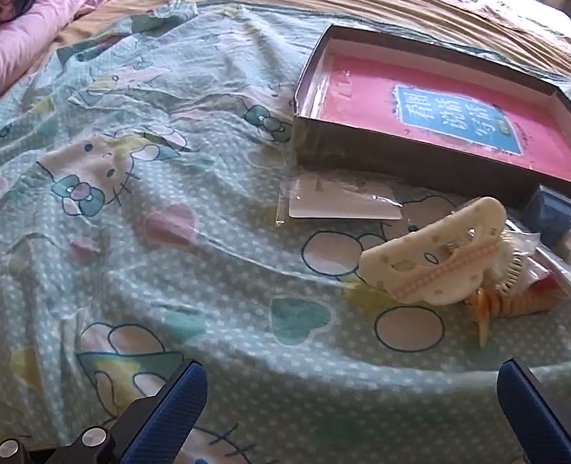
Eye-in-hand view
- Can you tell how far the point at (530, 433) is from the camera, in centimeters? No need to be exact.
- 7 centimeters
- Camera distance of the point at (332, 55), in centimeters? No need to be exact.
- 37 centimeters
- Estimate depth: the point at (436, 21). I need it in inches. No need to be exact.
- 21 inches
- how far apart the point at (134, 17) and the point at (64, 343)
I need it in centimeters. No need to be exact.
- 51 centimeters
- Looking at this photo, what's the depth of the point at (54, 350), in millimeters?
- 158 millimeters
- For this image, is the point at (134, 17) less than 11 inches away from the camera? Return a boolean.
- false
